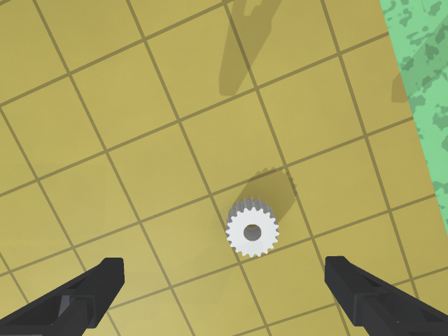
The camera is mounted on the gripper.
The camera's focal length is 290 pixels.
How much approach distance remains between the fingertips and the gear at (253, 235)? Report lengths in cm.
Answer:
About 5.1cm, forward only.
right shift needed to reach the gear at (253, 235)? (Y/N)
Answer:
Y
